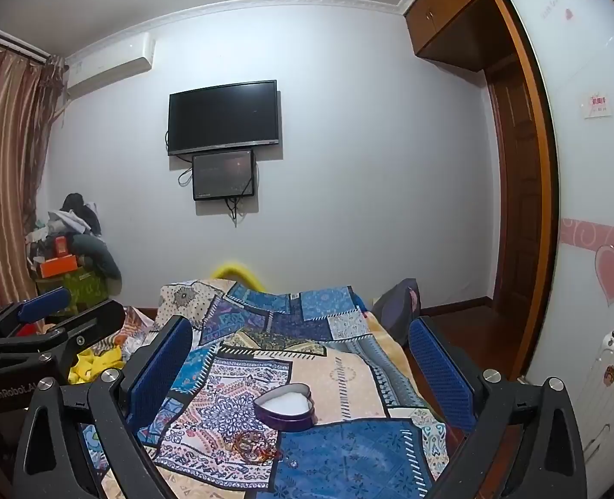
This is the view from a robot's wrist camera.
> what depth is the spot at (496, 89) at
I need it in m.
approximately 1.42 meters
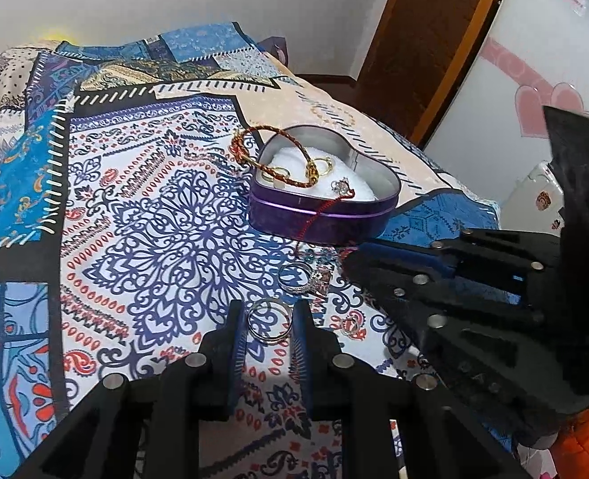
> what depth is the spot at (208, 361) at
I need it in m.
approximately 0.07 meters
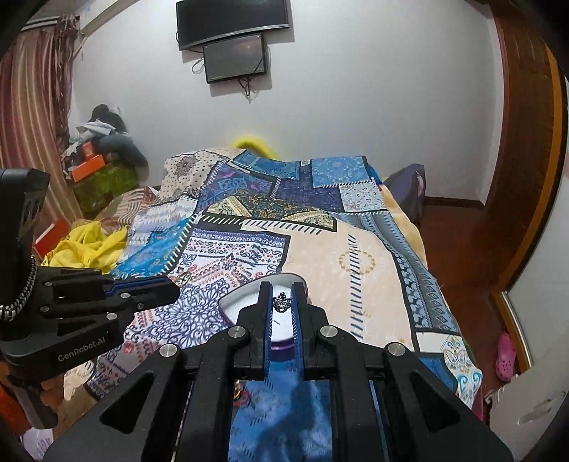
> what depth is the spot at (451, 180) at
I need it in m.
approximately 1.33 meters
